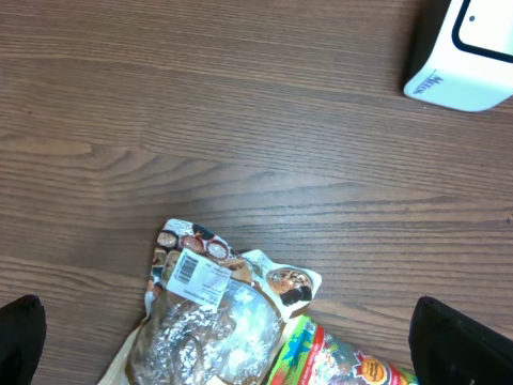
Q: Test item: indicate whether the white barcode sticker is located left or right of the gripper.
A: left
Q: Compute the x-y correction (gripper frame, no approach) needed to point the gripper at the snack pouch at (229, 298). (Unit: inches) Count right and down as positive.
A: (0.2, 5.7)
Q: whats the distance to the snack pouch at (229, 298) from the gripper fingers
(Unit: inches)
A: 8.5
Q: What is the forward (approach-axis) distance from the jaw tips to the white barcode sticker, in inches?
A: 6.7
